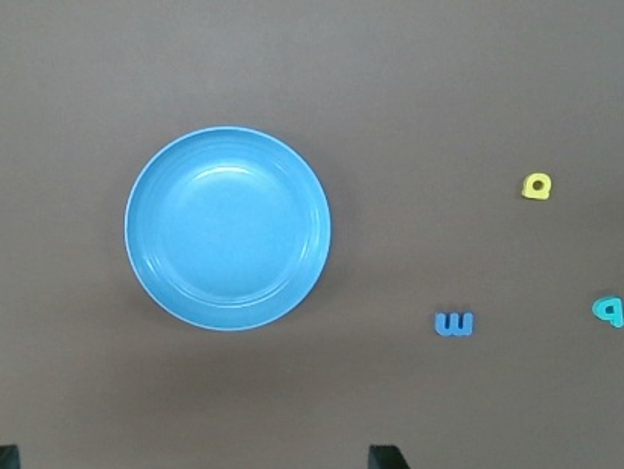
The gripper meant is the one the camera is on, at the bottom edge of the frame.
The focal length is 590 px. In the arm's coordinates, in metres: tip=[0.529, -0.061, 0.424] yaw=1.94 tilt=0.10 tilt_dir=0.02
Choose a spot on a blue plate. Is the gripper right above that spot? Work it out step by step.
Blue plate: at (226, 206)
Where the gripper would land: (237, 221)
Offset right in the picture: about -0.010 m
Offset up in the picture: about 0.015 m
Picture right, in the arm's axes = (cos(yaw), sin(yaw)) = (cos(1.94), sin(1.94)) = (-0.361, 0.933)
Picture up, in the arm's axes = (-sin(yaw), cos(yaw)) = (-0.933, -0.361)
Move = offset right * picture right + offset up * picture up = -0.010 * (-0.361, 0.933) + 0.015 * (-0.933, -0.361) = (-0.010, -0.015) m
Goal = tip + move = (0.529, -0.061) + (-0.010, -0.015) = (0.519, -0.076) m
Length of the move = sqrt((-0.010)^2 + (-0.015)^2) = 0.018 m
Lined up (within 0.02 m)? 0.018 < 0.02, so yes
